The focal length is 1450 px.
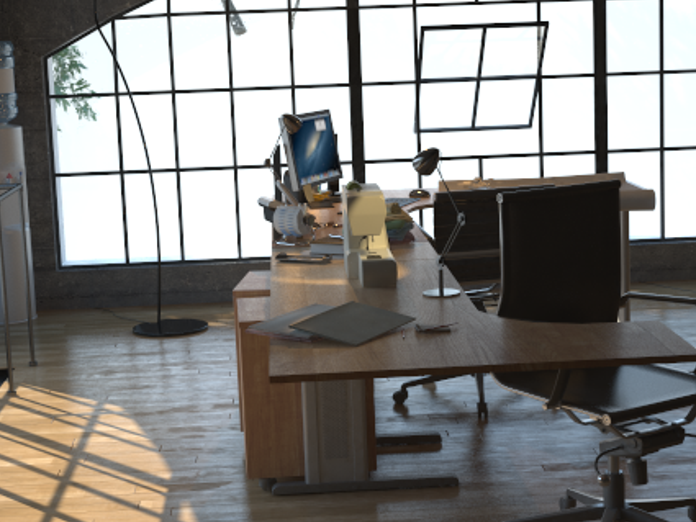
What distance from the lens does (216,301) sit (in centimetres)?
800

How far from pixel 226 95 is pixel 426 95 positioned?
3498 mm

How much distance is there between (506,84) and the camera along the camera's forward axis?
63.9 feet

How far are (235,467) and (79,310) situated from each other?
317 centimetres

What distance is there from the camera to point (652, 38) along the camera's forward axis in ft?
61.5

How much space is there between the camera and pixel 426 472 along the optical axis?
15.9 ft

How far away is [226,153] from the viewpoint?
73.1ft

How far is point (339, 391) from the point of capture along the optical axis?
15.1 ft

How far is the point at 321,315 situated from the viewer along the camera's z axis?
3.61 metres

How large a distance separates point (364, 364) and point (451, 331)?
0.38 m

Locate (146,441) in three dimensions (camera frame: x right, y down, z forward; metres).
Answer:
(-0.74, 0.66, 5.34)

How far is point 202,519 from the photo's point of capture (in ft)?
14.6

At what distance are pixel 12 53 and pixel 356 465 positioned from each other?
3.82 metres

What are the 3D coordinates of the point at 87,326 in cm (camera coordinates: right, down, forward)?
(-134, 34, 747)

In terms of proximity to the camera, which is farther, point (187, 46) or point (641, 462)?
point (187, 46)

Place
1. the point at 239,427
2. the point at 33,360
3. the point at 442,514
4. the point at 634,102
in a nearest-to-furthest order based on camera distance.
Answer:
1. the point at 442,514
2. the point at 239,427
3. the point at 33,360
4. the point at 634,102

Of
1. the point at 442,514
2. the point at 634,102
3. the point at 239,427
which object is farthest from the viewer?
the point at 634,102

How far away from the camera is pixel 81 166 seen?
77.1 feet

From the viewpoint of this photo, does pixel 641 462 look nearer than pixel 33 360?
Yes

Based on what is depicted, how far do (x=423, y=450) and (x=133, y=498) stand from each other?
40.9 inches

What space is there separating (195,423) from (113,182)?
58.8 feet

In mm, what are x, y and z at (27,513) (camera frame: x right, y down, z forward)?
(-1014, 797, 4584)

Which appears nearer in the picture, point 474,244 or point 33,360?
point 474,244
